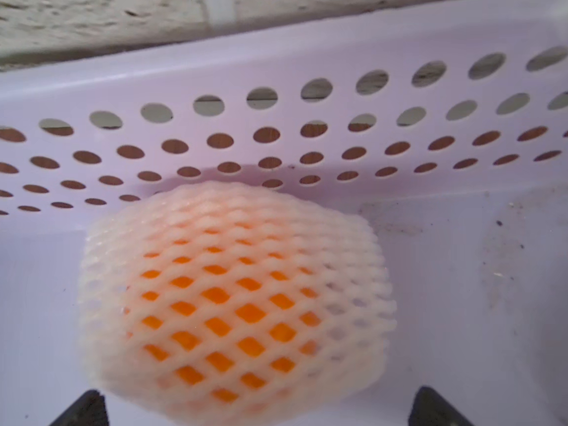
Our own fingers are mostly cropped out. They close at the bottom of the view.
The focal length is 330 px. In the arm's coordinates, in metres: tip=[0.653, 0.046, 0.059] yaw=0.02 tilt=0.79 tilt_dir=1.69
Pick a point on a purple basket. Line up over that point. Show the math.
Purple basket: pixel (315, 72)
Where the gripper would land: (270, 392)
Error right in the image ≈ 0.017 m
Error up in the image ≈ 0.087 m
Image right, in the arm's axes = (cos(yaw), sin(yaw)) = (cos(0.02), sin(0.02)) = (1.000, 0.020)
Image up, in the arm's axes = (-sin(yaw), cos(yaw)) = (-0.020, 1.000)
Move = error right × image right + error up × image up = 0.017 × (1.000, 0.020) + 0.087 × (-0.020, 1.000) = (0.015, 0.087) m
Target = tip + move = (0.653, 0.046) + (0.015, 0.087) = (0.668, 0.133) m
Length of the move = √(0.015² + 0.087²) = 0.088 m
Lined up before moving (within 0.02 m)? 0.088 ≥ 0.02, so no
